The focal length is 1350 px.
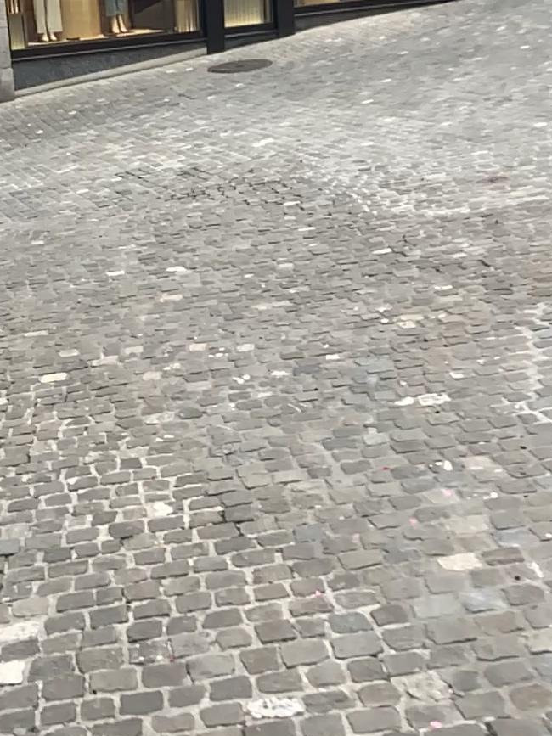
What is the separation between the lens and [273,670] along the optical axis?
293 cm

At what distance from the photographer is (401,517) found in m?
3.62

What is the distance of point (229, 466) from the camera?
411cm

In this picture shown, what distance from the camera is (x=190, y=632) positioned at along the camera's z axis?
313 centimetres

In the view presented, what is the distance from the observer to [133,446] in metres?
4.36
